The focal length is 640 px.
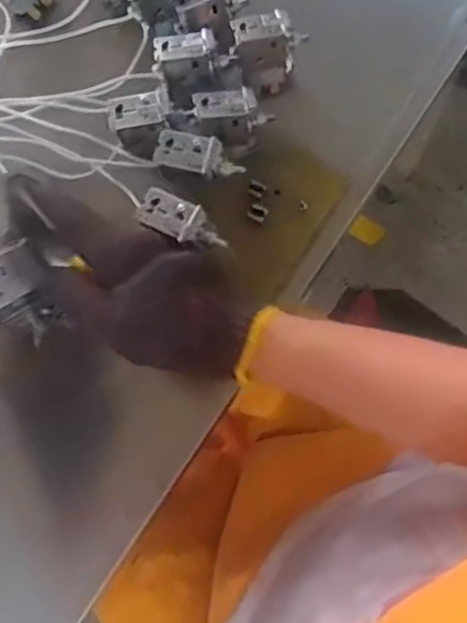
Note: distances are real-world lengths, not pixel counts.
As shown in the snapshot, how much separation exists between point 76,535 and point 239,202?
331 millimetres

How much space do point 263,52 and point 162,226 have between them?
14.5 cm

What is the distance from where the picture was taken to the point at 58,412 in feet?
1.85

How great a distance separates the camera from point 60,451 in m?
0.59

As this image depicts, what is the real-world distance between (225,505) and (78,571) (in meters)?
0.14

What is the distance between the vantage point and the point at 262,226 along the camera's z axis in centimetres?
43.6

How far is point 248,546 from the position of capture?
0.52 meters

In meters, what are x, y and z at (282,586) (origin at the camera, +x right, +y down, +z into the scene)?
(0.035, 0.171, 0.433)

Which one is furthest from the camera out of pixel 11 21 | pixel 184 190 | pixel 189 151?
pixel 11 21

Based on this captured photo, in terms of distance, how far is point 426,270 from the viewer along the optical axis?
1270mm

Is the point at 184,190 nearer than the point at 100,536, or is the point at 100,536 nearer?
the point at 184,190

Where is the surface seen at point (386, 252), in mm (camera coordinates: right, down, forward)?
(321, -124, 1291)

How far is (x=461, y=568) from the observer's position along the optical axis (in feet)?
0.96

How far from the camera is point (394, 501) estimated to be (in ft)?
1.41

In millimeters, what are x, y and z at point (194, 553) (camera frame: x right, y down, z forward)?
(-24, 178, 523)

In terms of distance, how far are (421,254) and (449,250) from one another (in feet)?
0.19

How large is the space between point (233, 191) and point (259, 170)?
25 millimetres

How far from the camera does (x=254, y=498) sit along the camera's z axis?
1.803 ft

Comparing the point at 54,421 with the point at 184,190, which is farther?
the point at 54,421

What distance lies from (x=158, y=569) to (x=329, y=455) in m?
0.15

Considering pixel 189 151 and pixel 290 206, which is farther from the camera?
pixel 290 206

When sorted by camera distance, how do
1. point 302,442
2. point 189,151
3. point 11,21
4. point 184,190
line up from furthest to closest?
point 302,442
point 11,21
point 184,190
point 189,151

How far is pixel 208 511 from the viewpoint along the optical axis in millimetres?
530
